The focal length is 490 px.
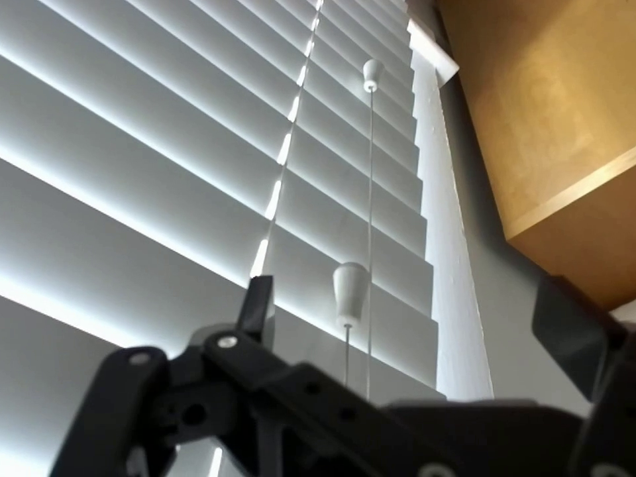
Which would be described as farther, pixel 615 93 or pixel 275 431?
pixel 615 93

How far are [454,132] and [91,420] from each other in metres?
0.70

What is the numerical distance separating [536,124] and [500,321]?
296 mm

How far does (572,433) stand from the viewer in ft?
0.29

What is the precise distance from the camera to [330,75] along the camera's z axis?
0.37 metres

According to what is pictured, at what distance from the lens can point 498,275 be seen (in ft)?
1.87

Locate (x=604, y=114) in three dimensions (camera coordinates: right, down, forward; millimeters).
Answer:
(332, -144, 570)

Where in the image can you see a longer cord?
(371, 171)

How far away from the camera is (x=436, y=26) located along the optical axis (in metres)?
1.00

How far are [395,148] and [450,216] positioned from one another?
0.410 feet

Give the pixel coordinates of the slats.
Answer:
(81,86)

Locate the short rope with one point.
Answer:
(347, 350)

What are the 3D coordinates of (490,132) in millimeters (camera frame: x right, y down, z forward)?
(254, -157, 721)

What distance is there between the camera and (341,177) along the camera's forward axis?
0.31m

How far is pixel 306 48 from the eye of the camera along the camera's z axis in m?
0.36

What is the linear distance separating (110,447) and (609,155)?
0.59 meters

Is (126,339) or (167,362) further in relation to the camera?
(126,339)

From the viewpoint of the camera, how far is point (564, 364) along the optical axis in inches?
5.59

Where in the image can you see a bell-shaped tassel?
(350,290)

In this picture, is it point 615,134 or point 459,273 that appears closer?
point 459,273

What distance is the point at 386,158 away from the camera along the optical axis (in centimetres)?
36.2
